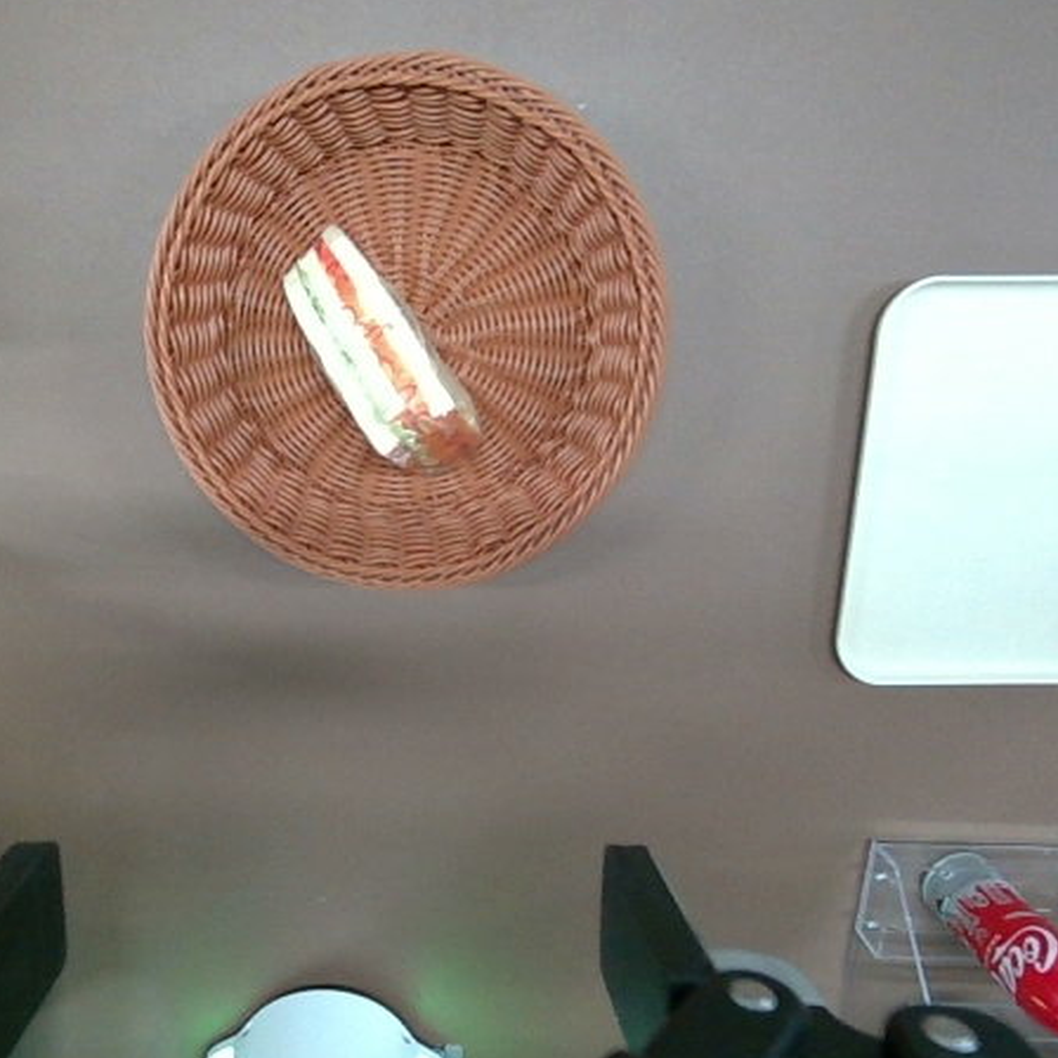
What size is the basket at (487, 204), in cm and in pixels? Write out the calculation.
True size ≈ 28.8 cm
Opposite edges: (406, 55), (406, 586)
Apparent size = 586 - 55 = 531 px
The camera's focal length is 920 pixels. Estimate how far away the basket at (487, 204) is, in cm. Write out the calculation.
Distance from the camera = focal length × true size / apparent size = 920 × 28.8 / 531 = 49.9 cm
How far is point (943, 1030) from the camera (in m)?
0.095
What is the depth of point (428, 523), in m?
0.574
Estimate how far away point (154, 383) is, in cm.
52.4
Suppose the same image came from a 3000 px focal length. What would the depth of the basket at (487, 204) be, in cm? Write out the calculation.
Distance from the camera = focal length × true size / apparent size = 3000 × 28.8 / 531 = 162.7 cm
